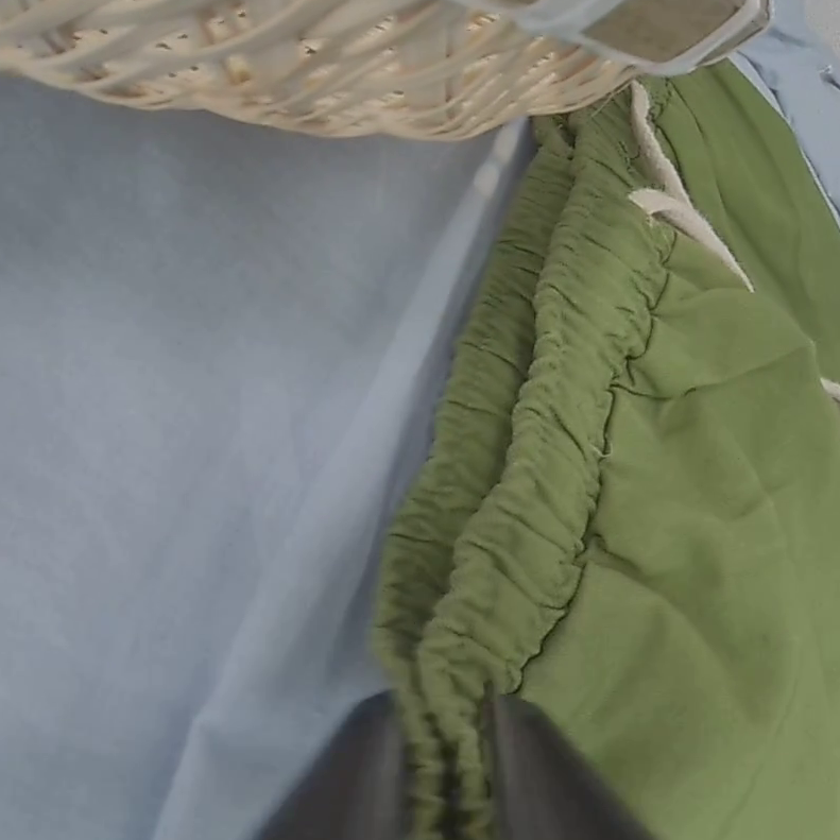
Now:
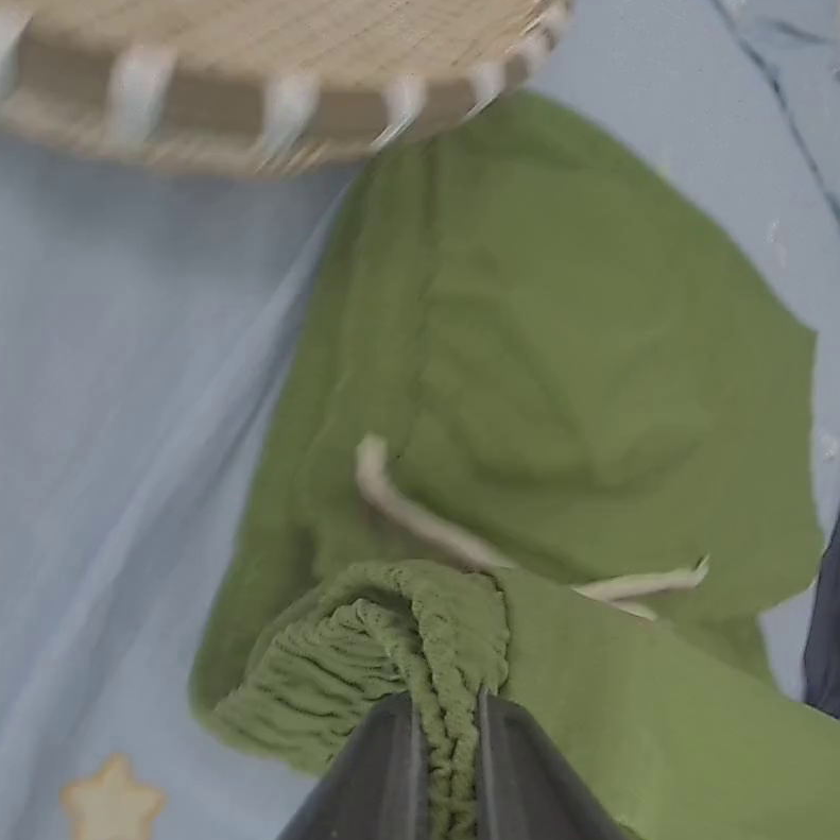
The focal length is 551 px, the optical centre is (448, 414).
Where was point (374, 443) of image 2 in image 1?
moved
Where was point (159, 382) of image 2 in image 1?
[209, 552]
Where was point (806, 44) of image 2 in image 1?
[794, 46]
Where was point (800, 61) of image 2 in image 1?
[792, 65]
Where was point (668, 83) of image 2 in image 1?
hidden
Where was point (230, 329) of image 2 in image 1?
[320, 435]
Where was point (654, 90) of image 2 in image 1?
hidden
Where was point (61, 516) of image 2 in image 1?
[68, 835]
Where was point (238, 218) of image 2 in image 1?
[304, 243]
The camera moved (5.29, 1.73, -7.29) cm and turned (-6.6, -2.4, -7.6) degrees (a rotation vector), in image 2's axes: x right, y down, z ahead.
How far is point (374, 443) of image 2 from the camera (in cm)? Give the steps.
Match in image 1: it moved, so can't triangulate
Estimated depth ≈ 18.8 cm
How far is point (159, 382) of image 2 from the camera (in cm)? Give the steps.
Match in image 1: (209, 552)
Lens distortion: too large to triangulate
Estimated depth ≈ 16.0 cm
